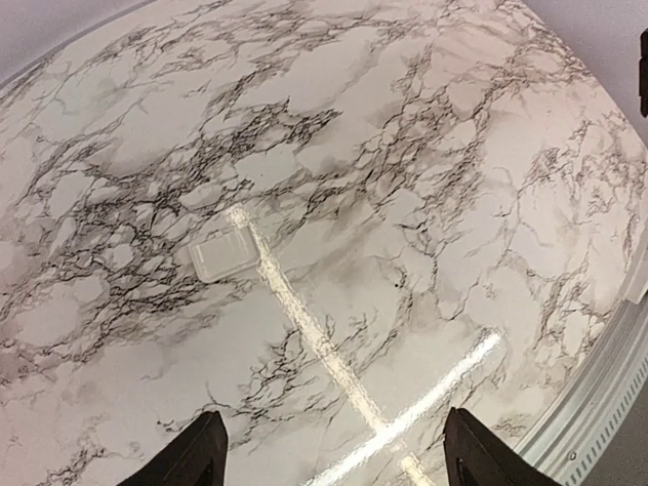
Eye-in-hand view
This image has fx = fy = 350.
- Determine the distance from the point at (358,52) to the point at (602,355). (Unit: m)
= 0.474
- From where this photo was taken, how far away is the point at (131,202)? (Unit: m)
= 0.286
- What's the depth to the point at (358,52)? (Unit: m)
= 0.378
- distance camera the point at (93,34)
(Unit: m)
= 0.343
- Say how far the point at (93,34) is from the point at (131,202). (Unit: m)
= 0.290
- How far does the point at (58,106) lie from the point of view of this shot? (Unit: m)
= 0.304
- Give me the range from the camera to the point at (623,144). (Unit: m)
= 0.434
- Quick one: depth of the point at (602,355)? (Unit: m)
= 0.308
